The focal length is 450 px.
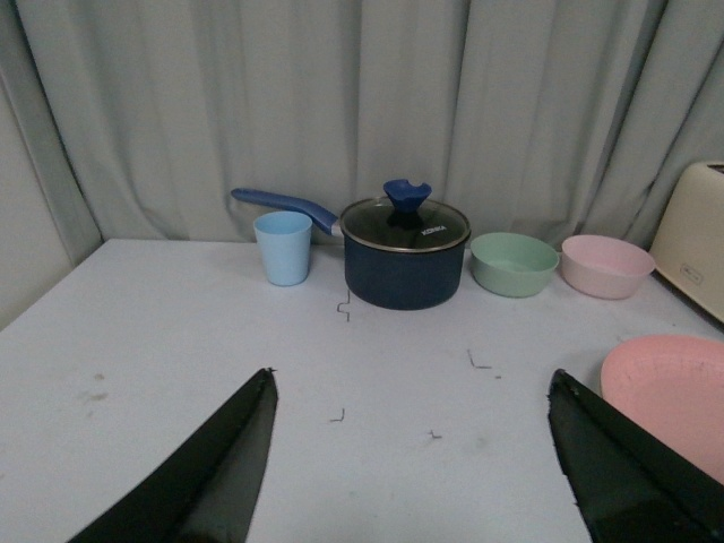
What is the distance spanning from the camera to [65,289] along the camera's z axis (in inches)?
24.26

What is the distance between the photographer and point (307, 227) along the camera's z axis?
1.913ft

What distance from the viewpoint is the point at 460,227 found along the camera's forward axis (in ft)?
1.87

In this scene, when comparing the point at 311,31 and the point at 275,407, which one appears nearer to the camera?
the point at 275,407

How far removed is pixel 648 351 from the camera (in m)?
0.47

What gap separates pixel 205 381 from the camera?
46.8cm

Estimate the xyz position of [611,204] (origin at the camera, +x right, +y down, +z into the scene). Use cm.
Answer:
(36.4, -10.7, 65.2)

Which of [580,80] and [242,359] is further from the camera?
[580,80]

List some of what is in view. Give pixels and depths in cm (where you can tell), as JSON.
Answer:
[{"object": "dark blue saucepan", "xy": [406, 258], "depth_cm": 52.7}, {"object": "pink plate", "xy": [668, 396], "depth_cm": 44.3}, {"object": "green bowl", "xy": [515, 264]}, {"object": "light blue cup", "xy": [281, 248], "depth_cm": 57.9}, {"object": "pink bowl", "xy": [608, 266]}]

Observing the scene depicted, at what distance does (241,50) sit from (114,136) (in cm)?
21.5

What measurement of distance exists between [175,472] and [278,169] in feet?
1.95

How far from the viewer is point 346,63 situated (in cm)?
55.6

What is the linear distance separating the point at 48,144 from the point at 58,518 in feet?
1.56

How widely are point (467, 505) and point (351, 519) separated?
9.2cm

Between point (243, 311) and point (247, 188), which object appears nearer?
point (243, 311)

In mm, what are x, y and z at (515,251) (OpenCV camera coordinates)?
(227, -39, 666)

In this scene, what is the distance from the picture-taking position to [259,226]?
1.969 feet

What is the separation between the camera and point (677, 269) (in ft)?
2.00
